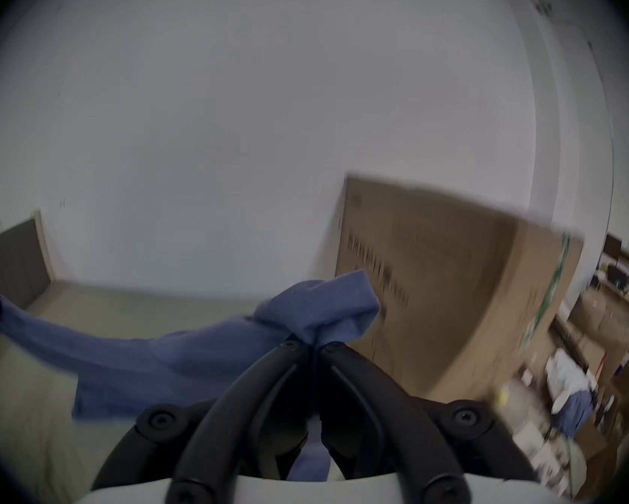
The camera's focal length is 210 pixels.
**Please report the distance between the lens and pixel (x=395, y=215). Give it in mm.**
411 millimeters

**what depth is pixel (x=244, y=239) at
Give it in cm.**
73.0 centimeters

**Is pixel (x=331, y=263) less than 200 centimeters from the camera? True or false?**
True

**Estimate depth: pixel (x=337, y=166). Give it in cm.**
69.5 centimeters

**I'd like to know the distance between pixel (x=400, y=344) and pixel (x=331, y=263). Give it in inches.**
19.6 inches

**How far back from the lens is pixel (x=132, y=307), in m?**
0.583 meters

